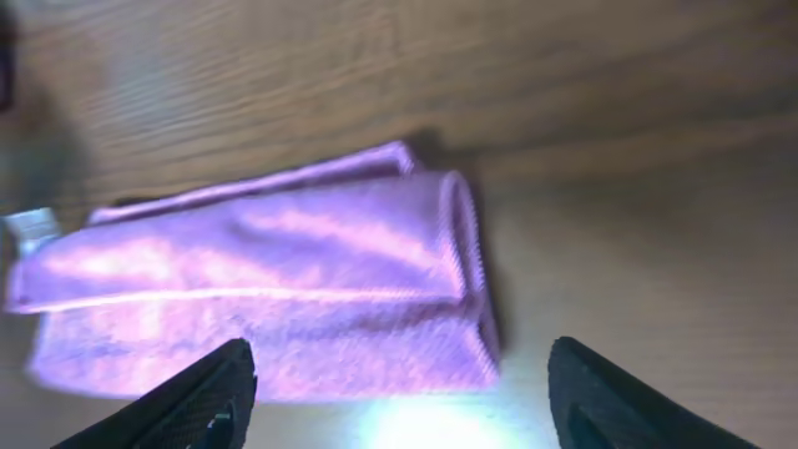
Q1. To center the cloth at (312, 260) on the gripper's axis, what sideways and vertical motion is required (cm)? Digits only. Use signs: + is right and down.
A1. -4.1, 2.8

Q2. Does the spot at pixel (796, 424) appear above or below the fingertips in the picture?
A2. below

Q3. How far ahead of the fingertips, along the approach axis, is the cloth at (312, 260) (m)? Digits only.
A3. 0.101

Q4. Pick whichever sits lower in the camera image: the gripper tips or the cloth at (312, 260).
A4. the gripper tips

